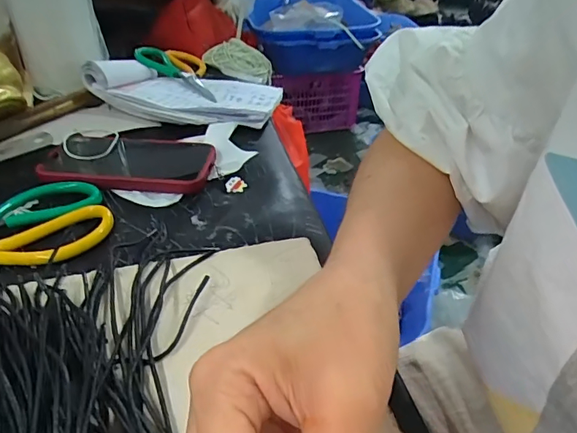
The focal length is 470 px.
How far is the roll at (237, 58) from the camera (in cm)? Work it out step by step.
Edges: (209, 48), (270, 83)
True span ≈ 10.7 cm
Span in pixels = √((270 - 209)² + (83 - 48)²) = 70 px
Distance from the camera = focal length × true span / span in pixels = 470 × 10.7 / 70 = 71.8 cm
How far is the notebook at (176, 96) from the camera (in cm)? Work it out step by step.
Edges: (82, 77), (272, 114)
True span ≈ 24.7 cm
Span in pixels = √((272 - 82)² + (114 - 77)²) = 194 px
Distance from the camera = focal length × true span / span in pixels = 470 × 24.7 / 194 = 59.8 cm
